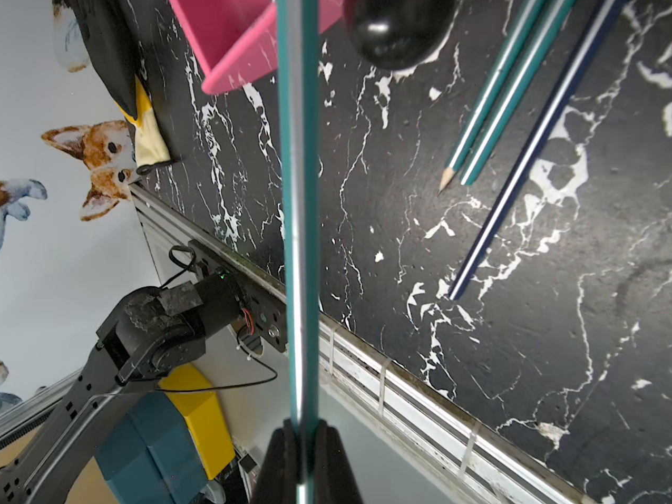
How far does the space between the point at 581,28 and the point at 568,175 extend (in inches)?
2.12

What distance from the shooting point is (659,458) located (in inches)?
7.43

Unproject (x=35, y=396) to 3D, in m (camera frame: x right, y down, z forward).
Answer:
(-0.539, 0.240, 0.596)

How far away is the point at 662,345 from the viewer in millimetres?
167

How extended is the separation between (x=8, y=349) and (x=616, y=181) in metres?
0.778

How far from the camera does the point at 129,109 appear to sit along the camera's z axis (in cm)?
40.3

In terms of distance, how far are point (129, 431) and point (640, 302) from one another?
76.5 cm

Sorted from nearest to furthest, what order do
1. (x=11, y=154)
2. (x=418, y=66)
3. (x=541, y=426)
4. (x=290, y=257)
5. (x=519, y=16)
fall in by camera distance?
(x=290, y=257), (x=519, y=16), (x=418, y=66), (x=541, y=426), (x=11, y=154)

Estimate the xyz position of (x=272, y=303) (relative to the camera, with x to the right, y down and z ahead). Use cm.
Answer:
(-7.1, 5.2, 38.1)

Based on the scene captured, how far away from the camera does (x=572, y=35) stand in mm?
142

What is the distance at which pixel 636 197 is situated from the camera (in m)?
0.151

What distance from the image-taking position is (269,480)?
6.8cm

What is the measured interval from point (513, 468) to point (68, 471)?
1.326 ft

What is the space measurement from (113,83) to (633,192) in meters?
0.493

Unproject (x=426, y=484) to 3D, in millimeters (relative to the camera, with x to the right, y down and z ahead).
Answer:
(80, 197, 335)

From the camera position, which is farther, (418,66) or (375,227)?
(375,227)

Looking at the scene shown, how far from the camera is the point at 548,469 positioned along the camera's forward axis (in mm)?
238

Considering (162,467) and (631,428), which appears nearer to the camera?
(631,428)

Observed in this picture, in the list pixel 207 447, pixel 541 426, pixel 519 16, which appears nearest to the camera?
pixel 519 16

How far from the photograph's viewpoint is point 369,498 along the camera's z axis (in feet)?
1.417

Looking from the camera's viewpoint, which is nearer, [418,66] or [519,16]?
[519,16]

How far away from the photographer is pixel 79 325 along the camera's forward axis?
616 mm

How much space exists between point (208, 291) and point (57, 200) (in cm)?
33.8
